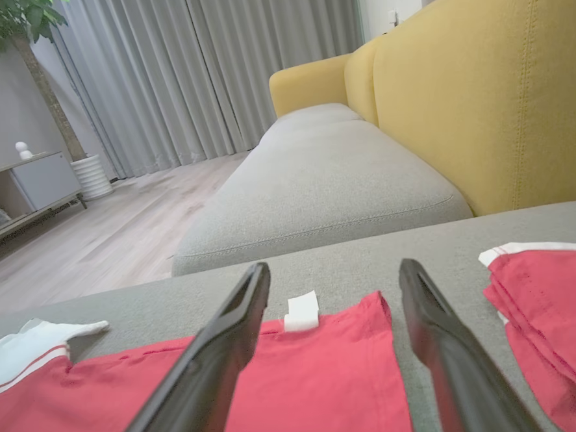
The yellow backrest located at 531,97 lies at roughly 39.8cm from the camera.
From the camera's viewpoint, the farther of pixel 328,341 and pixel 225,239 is pixel 225,239.
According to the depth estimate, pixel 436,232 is 34.7cm from the camera.
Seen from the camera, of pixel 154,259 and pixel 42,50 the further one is pixel 42,50.
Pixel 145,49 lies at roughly 340.5cm from the camera.
